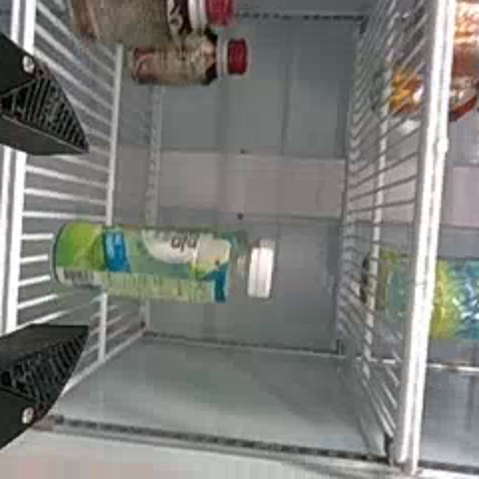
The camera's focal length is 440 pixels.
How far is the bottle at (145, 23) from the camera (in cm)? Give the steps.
True size ≈ 12.4 cm
Edge pixels: (74, 23), (226, 23)
Size in the image = 226 - 74 = 152 px
Distance = focal length * true size / size in the image = 440 * 12.4 / 152 = 35.9 cm
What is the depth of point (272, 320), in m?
0.635
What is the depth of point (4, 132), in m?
0.152
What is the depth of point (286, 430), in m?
0.368
